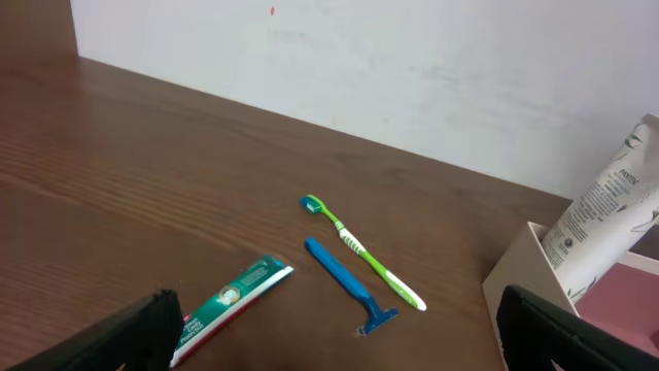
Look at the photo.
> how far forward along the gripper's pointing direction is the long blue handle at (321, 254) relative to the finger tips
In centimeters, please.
19.7 cm
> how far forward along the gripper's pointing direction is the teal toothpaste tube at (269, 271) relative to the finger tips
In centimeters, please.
16.2 cm
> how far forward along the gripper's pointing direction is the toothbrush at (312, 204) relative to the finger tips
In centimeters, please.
27.7 cm
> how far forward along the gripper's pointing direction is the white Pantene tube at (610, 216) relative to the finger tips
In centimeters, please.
14.5 cm
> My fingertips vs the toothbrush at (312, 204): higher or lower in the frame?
Lower
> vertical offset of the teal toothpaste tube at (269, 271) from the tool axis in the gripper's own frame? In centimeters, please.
Down 12.5 cm
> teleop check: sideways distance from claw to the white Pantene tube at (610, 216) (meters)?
Right 0.211 m
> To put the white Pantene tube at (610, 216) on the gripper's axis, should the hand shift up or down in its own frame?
Down
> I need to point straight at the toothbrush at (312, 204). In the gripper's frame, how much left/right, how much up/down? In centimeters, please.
Left 2.4 cm; down 12.2 cm
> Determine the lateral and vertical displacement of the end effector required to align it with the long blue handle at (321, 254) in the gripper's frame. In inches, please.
Left 0.4 in; down 5.2 in
